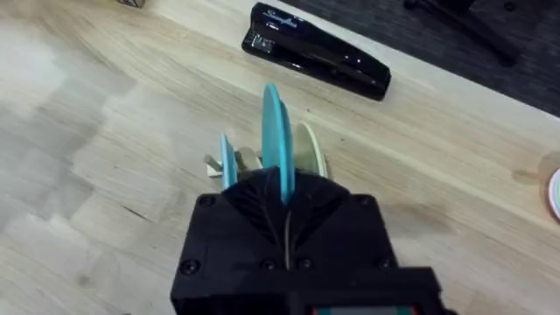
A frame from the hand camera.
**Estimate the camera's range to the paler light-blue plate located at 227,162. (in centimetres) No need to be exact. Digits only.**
25

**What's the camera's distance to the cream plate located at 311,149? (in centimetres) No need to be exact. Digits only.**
26

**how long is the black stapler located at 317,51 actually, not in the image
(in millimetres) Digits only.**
169

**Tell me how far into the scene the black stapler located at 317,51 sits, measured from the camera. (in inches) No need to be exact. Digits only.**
14

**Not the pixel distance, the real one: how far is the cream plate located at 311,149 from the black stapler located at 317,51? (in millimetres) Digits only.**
146

